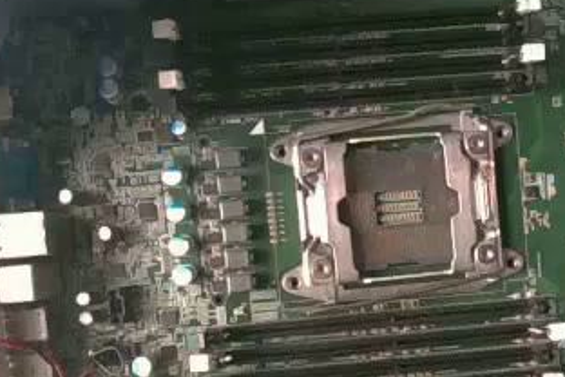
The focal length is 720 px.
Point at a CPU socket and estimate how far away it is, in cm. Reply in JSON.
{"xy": [395, 191], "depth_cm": 30.5}
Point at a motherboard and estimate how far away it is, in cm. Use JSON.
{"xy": [346, 216], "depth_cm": 30.5}
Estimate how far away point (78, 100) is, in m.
0.30
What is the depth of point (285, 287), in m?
0.31
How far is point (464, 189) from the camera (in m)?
0.31
